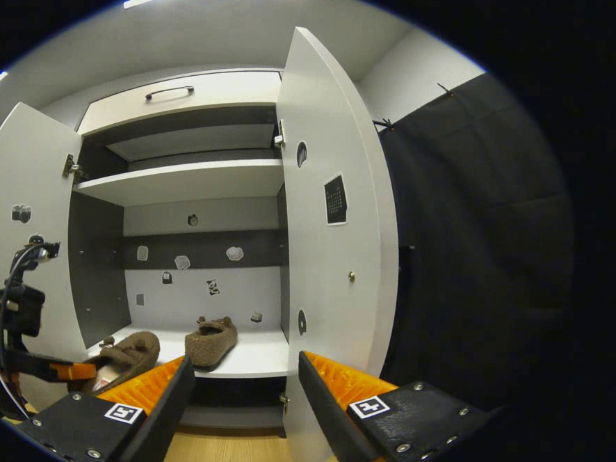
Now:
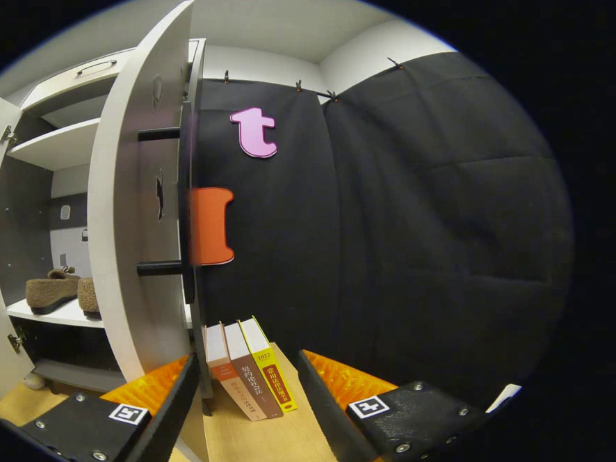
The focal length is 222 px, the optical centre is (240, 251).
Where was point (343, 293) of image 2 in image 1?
[403, 324]
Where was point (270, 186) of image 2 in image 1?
hidden
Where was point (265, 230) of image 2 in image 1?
hidden
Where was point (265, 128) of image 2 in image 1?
hidden
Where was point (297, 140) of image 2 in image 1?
hidden
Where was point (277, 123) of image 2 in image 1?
hidden
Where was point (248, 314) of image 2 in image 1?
hidden
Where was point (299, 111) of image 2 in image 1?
hidden
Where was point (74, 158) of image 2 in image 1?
[151, 197]
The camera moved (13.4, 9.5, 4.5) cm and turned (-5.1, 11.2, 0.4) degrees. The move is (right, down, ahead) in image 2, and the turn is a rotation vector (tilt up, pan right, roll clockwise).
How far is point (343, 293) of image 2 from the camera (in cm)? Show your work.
Same point in image 1: (403, 324)
Lens distortion: too large to triangulate
Depth ≈ 89.3 cm
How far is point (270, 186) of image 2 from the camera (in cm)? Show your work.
Same point in image 1: hidden, so can't triangulate
Depth ≈ 86.8 cm
